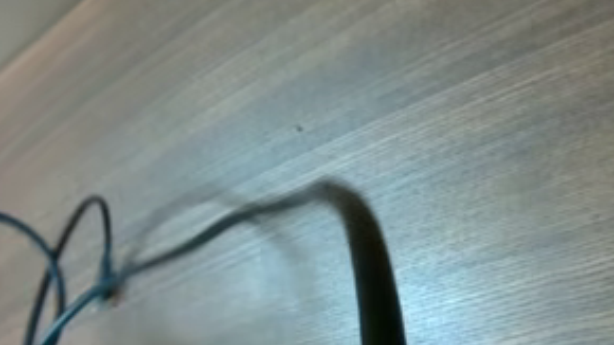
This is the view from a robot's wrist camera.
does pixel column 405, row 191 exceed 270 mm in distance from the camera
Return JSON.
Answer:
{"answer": true}
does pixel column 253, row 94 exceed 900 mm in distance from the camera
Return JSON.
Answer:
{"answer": false}
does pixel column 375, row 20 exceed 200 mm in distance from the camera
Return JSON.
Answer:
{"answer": true}
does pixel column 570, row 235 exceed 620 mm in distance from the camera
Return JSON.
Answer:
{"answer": false}
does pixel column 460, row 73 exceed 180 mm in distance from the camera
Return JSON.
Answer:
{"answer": true}
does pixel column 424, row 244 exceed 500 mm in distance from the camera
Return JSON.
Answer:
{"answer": false}
